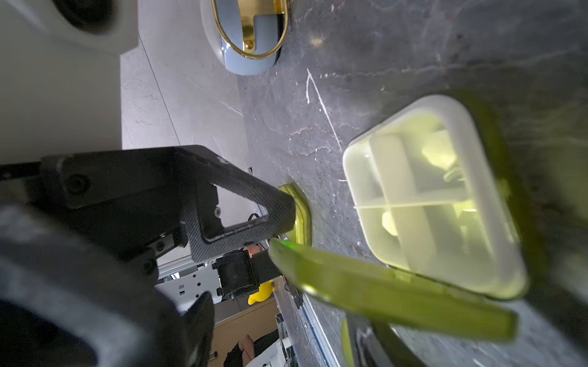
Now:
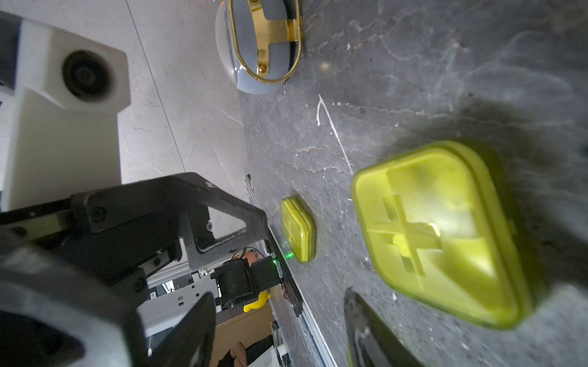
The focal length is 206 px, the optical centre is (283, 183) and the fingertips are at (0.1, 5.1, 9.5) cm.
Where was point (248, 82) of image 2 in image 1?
[237, 62]
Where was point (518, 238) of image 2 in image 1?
[512, 200]
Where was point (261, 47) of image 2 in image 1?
[247, 23]
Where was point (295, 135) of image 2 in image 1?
[288, 117]
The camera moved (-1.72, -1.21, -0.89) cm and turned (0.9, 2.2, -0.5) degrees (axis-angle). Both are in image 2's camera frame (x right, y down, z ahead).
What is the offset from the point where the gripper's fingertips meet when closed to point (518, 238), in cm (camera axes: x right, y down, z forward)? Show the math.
Same point in image 1: (512, 200)
Lens distortion: small, but non-square pixels can throw off triangulation
Estimated depth: about 8.1 cm
Right of the camera: about 9.2 cm
Down from the camera: about 2.0 cm
From the fingertips = (right, down, depth) - fingertips = (9.2, 2.0, 8.1) - (0.1, 5.1, 9.5) = (9.1, -3.1, -1.4) cm
Between the fingers? no
